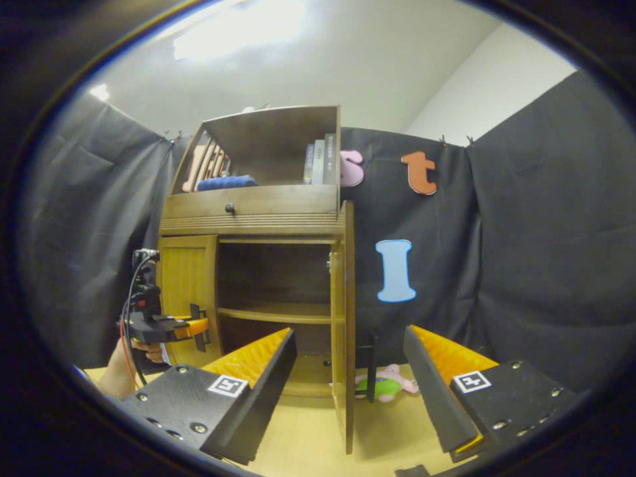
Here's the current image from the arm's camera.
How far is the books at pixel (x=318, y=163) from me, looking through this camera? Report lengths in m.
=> The camera is 0.674 m from the books at pixel (x=318, y=163).
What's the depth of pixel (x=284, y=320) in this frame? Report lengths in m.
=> About 0.493 m.
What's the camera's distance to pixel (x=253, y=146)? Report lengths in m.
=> The depth is 0.902 m.
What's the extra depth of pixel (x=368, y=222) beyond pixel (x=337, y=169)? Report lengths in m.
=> Pixel (x=368, y=222) is 0.325 m farther back.
